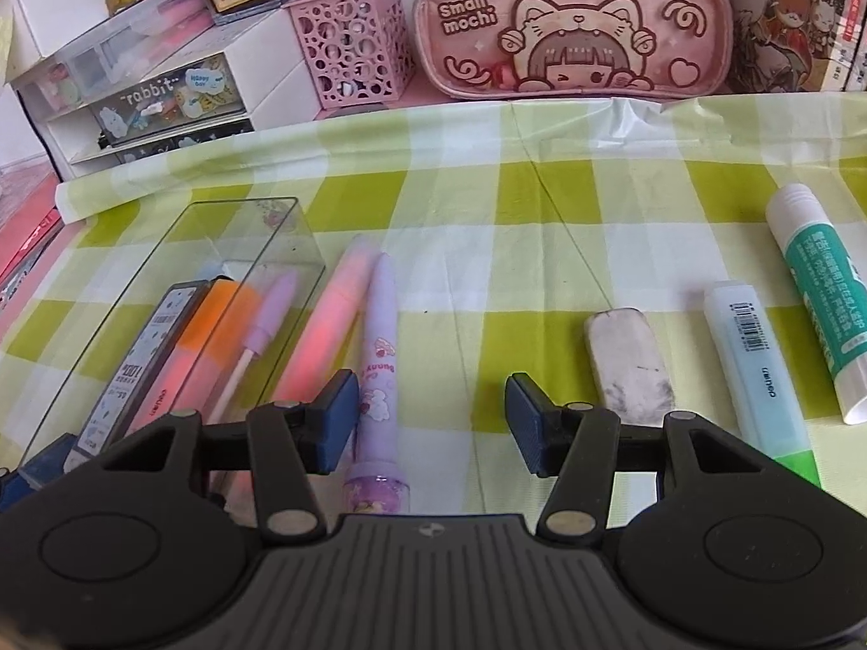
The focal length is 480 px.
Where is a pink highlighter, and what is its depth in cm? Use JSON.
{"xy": [308, 369], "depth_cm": 17.6}
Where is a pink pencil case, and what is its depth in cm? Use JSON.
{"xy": [535, 18], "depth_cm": 26.9}
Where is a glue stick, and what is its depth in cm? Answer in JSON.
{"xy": [810, 251], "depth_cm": 15.0}
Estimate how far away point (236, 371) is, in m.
0.18
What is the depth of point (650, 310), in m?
0.18
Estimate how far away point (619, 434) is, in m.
0.08
